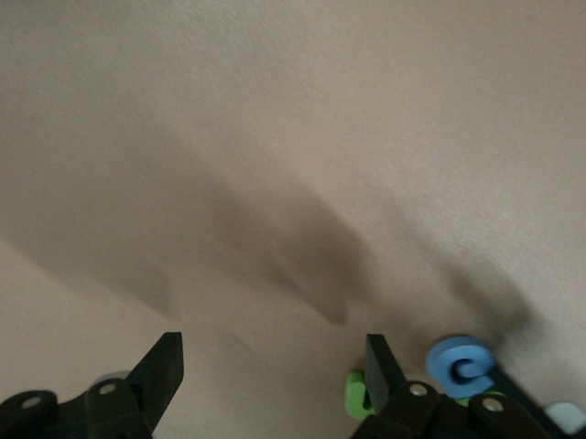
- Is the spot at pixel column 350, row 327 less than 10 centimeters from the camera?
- no
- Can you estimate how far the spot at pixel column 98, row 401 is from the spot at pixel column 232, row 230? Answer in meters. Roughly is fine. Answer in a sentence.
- Measured in 3D, the distance from the spot at pixel column 232, row 230 to the spot at pixel column 98, row 401 is 0.08 meters.
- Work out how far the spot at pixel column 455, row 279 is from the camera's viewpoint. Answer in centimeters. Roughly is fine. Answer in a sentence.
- Looking through the camera, the spot at pixel column 455, row 279 is about 17 centimeters away.
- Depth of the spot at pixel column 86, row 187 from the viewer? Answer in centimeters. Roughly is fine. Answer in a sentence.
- Measured from the camera, the spot at pixel column 86, row 187 is 16 centimeters away.
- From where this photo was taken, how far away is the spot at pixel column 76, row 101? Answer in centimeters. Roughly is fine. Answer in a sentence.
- The spot at pixel column 76, row 101 sits 15 centimeters from the camera.
